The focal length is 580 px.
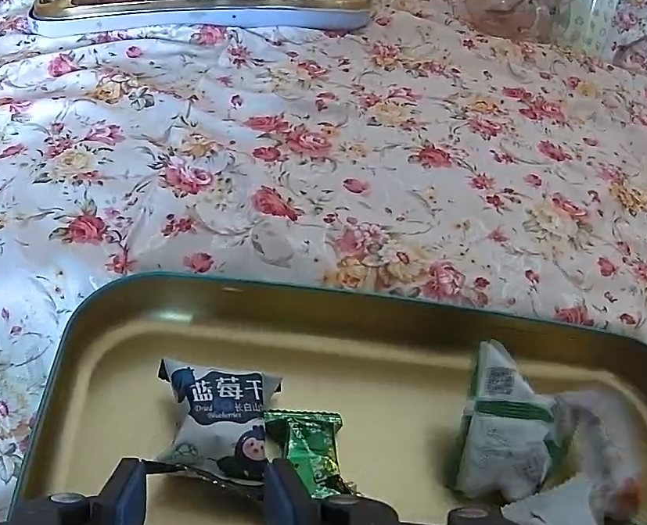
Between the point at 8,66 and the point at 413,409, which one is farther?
the point at 8,66

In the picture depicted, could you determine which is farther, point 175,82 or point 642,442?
point 175,82

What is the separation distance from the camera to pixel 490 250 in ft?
1.03

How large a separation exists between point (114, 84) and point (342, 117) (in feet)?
0.53

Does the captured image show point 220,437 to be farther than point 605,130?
No

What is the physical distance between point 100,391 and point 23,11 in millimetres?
446

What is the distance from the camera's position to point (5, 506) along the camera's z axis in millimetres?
227

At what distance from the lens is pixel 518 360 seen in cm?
28.0

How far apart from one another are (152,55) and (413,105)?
20.2 centimetres

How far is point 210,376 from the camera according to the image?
215 mm

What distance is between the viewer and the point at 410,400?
0.845 ft

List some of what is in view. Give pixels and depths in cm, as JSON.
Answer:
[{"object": "green candy", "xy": [314, 448], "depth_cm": 21.3}, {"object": "white-green packet", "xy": [500, 430], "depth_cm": 21.8}, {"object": "blue-and-white dried blueberry packet", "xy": [216, 409], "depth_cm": 20.5}]

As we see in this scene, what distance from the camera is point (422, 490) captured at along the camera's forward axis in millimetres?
229

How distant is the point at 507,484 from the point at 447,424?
4.5 centimetres

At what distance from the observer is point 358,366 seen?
26.3 cm

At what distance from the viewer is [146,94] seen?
37.2cm

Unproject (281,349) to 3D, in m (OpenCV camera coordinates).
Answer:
(-0.019, 0.039, 0.258)

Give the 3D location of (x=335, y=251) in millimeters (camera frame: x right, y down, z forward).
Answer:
(6, -6, 289)
